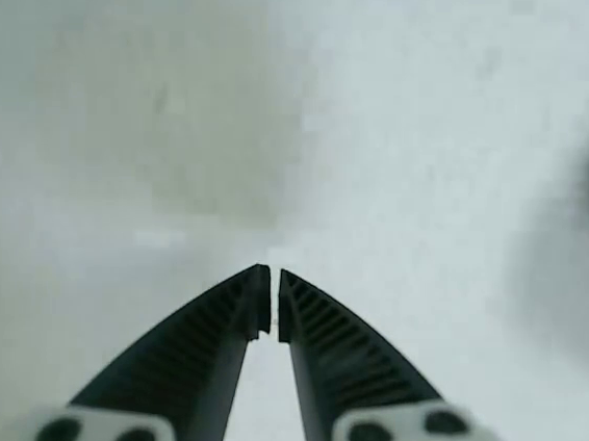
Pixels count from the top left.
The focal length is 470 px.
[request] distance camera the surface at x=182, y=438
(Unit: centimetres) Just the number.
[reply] 7.5
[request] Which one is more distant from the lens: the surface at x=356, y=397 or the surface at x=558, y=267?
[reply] surface at x=558, y=267
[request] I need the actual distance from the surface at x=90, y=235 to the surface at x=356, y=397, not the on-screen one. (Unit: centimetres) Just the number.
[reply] 9.2
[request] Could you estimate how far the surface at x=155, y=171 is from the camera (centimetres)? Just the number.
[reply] 13.4
